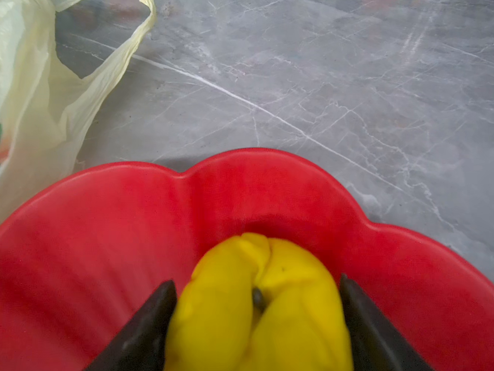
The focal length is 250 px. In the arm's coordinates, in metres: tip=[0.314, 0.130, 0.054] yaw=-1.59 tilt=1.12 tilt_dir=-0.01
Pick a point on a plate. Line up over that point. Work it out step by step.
Plate: pixel (119, 228)
Spot straight below the gripper: (253, 308)
Gap right in the picture ≈ -0.066 m
Gap up in the picture ≈ 0.028 m
Picture right, in the arm's axes = (cos(yaw), sin(yaw)) = (cos(-1.59), sin(-1.59)) = (-0.019, -1.000)
Picture up, in the arm's axes = (-sin(yaw), cos(yaw)) = (1.000, -0.019)
Move = gap right × picture right + gap up × picture up = -0.066 × (-0.019, -1.000) + 0.028 × (1.000, -0.019) = (0.029, 0.065) m
Target = tip + move = (0.314, 0.130) + (0.029, 0.065) = (0.343, 0.195) m
Length of the move = √(0.029² + 0.065²) = 0.071 m
Lined up before moving (within 0.02 m)? 0.071 ≥ 0.02, so no
